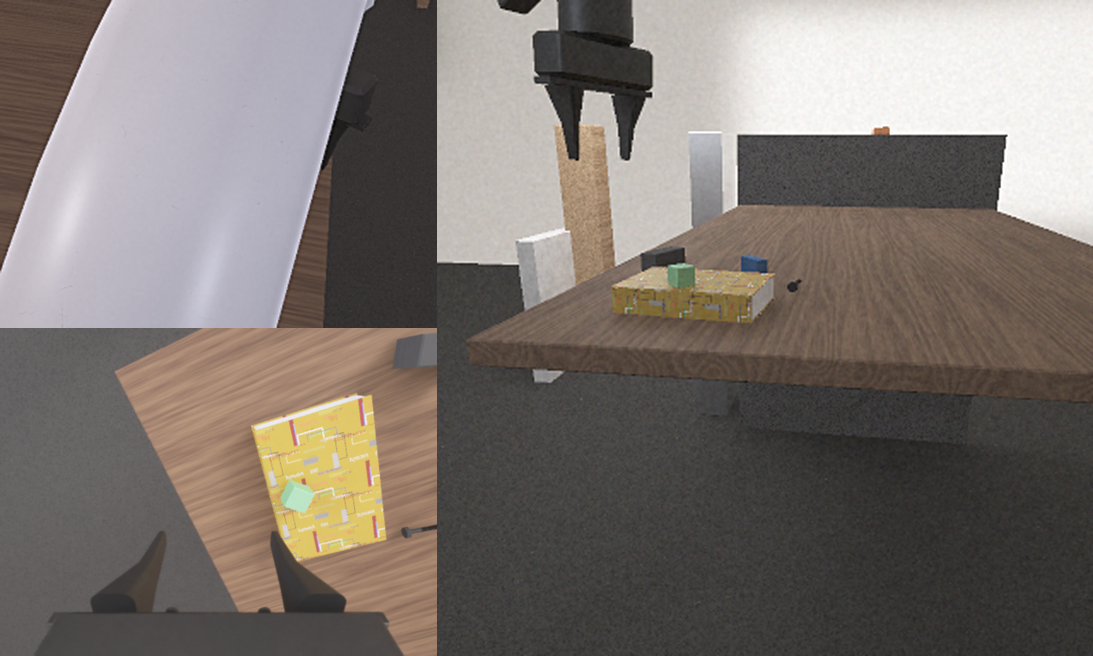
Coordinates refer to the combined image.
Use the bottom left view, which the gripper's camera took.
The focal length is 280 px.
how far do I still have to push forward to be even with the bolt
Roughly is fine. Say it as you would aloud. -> fifteen centimetres
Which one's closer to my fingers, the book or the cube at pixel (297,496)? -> the cube
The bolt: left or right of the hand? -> right
